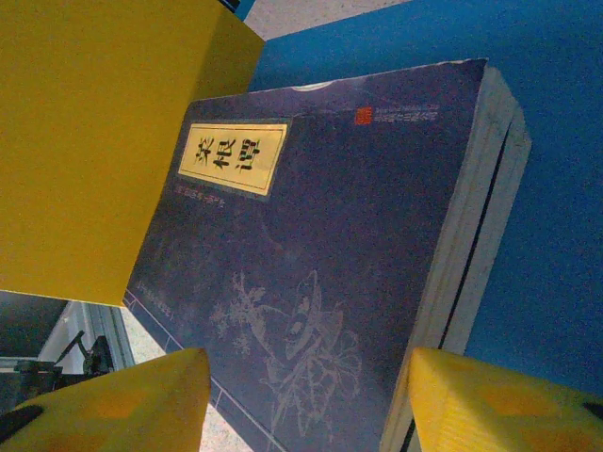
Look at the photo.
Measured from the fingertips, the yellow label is 106 millimeters away.
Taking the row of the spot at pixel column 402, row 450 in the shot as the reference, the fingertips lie above it.
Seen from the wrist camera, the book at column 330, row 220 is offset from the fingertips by 7 millimeters to the right.
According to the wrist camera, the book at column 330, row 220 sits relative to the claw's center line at 23 millimeters up.
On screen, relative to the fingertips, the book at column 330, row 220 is higher.
